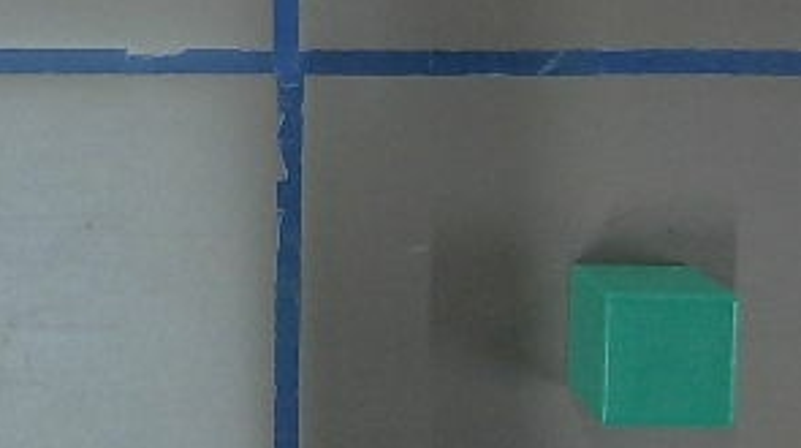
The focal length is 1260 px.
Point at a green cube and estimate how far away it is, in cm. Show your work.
Location: (650, 327)
Endpoints: (572, 344), (737, 349)
Size in pixels = sqrt((737 - 572)^2 + (349 - 344)^2) = 165 px
Real size ≈ 6.0 cm
Depth = focal length * real size / size in pixels = 1260 * 6.0 / 165 = 45.8 cm
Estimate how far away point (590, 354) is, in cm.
47.2
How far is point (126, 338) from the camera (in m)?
0.500
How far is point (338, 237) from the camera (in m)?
0.498
